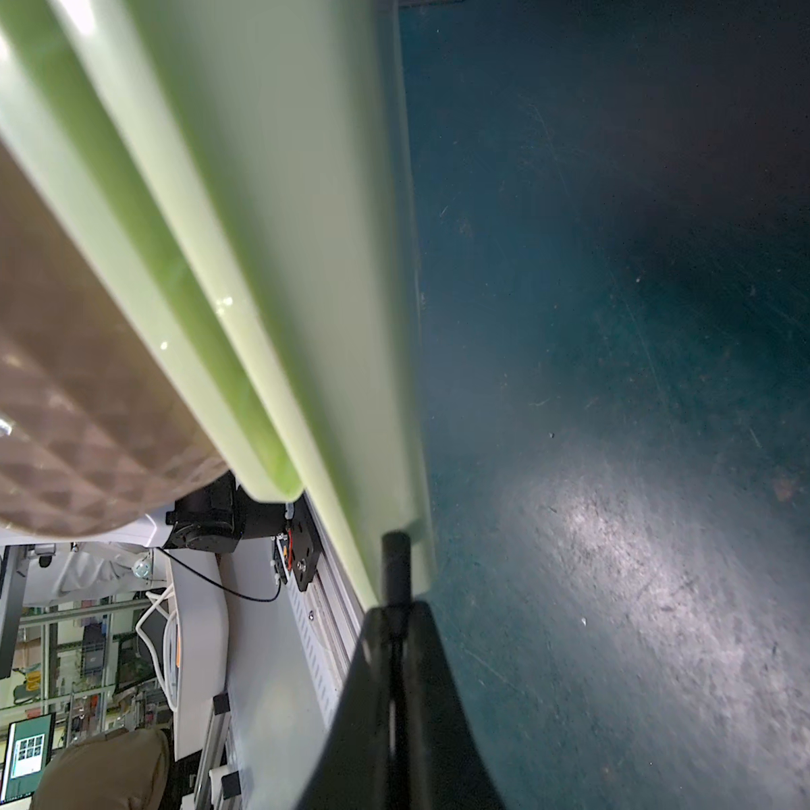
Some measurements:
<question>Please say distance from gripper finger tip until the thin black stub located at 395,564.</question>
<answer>1.6 centimetres</answer>
